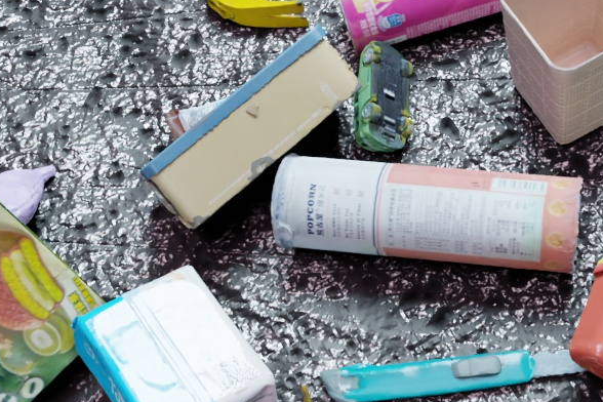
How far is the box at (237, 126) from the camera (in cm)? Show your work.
Edge pixels: (162, 202), (339, 55)
Real size across the view ≈ 17.2 cm
Apparent size = √((339 − 162)² + (202 − 55)²) = 230 px
Focal length ≈ 940 px
Depth = focal length × real size ÷ apparent size = 940 × 17.2 ÷ 230 = 70.3 cm
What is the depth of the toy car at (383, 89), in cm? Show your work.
Edge pixels: (383, 42), (379, 151)
Real size across the view ≈ 8.6 cm
Apparent size = √((383 − 379)² + (151 − 42)²) = 109 px
Depth = focal length × real size ÷ apparent size = 940 × 8.6 ÷ 109 = 74.2 cm
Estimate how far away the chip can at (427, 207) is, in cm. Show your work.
Edge pixels: (272, 198), (578, 225)
Real size across the view ≈ 22.0 cm
Apparent size = √((578 − 272)² + (225 − 198)²) = 307 px
Depth = focal length × real size ÷ apparent size = 940 × 22.0 ÷ 307 = 67.4 cm
